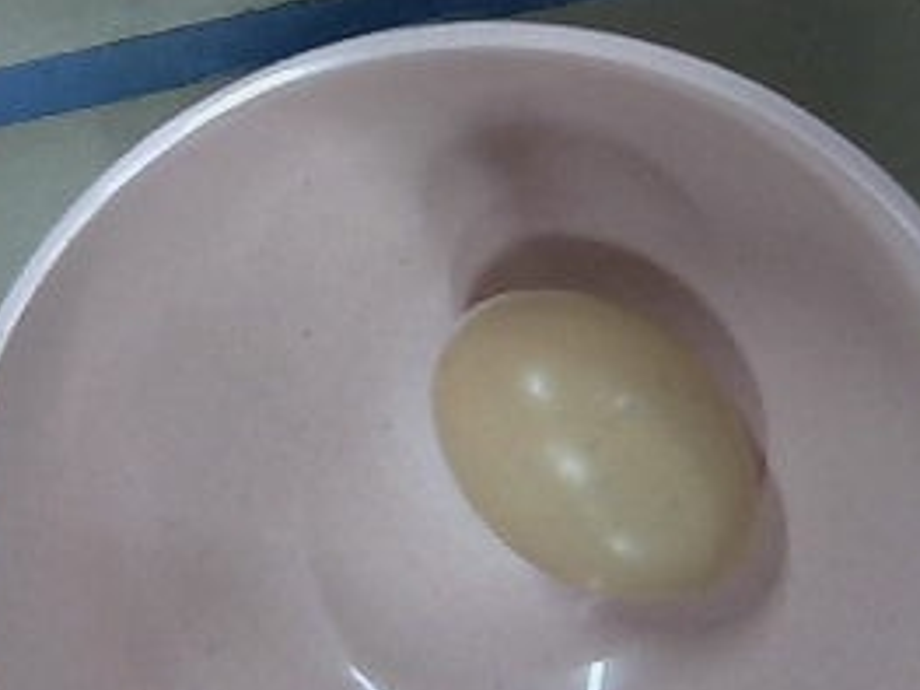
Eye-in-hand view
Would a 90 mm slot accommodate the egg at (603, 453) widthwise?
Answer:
yes
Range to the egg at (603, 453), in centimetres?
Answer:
It's roughly 24.5 cm from the lens.
